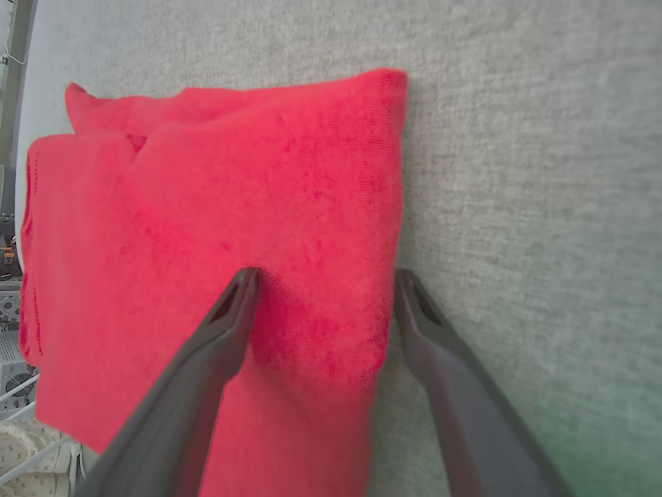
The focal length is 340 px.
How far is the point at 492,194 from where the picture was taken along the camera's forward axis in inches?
3.62

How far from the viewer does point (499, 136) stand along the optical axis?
90 mm

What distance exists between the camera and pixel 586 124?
72 mm

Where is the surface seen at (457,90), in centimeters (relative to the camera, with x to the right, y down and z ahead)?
(3.5, -4.4, 9.5)

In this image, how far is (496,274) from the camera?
0.09 meters

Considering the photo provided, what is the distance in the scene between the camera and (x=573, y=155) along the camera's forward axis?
0.247 feet

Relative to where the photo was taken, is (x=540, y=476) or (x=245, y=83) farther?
(x=245, y=83)

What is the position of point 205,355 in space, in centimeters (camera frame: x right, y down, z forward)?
(-2.8, 2.4, 7.4)

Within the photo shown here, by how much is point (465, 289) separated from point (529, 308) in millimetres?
16

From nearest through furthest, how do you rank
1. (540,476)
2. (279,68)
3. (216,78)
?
(540,476), (279,68), (216,78)

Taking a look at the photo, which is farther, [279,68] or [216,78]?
[216,78]

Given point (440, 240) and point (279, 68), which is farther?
point (279, 68)

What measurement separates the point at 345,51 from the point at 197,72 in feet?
0.30

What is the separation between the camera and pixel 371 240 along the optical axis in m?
0.09

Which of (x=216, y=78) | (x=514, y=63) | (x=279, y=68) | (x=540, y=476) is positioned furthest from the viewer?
(x=216, y=78)

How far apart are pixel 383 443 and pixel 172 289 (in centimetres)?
10.1

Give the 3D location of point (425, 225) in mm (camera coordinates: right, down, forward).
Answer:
(28, -7, 103)

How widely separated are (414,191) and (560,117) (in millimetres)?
40

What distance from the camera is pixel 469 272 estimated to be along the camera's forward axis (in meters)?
0.10

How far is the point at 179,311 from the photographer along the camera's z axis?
138 millimetres

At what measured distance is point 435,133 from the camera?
0.329 ft

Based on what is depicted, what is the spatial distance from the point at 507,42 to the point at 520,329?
73mm

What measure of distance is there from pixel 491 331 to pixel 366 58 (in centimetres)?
9.3
